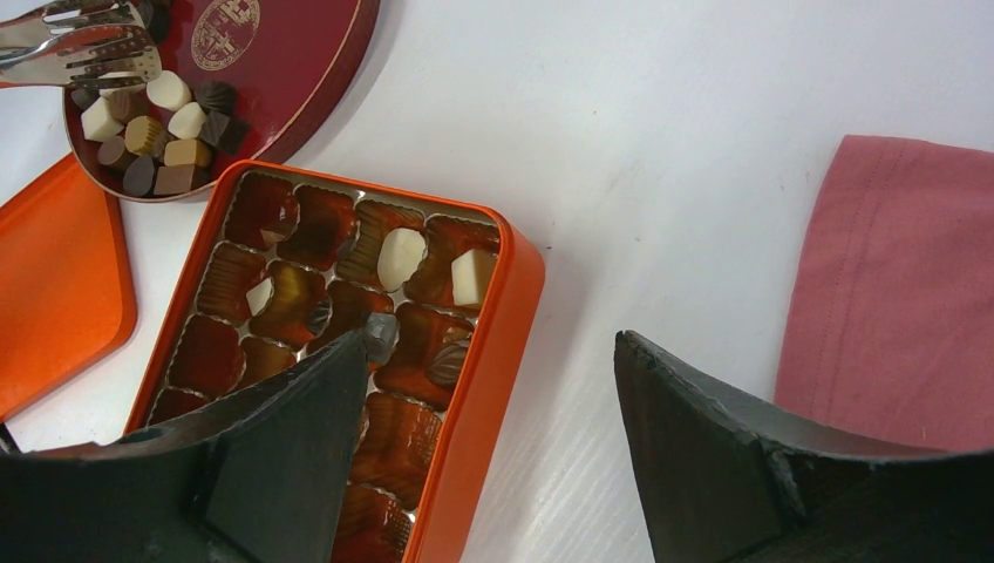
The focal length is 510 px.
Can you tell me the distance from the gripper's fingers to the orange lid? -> ~41.6 cm
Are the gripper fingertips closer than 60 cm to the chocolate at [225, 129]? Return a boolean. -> true
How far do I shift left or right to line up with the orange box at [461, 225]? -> left by 1.4 cm
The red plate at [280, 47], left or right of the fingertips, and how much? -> left by 15.4 cm
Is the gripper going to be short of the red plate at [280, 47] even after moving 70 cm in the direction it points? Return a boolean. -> false
